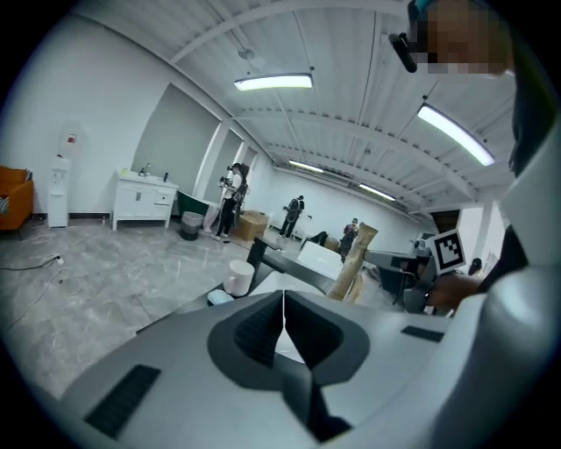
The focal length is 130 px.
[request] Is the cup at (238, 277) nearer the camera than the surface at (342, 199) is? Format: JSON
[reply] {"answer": true}
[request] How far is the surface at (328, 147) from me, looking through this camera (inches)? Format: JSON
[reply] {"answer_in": 119.8}
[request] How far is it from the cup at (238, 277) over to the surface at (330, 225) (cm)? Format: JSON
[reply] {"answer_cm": 467.4}
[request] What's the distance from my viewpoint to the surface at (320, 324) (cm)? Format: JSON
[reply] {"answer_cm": 7.1}
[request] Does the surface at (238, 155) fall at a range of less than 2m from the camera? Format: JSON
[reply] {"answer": false}
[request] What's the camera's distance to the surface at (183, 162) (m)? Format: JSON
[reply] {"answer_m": 2.303}
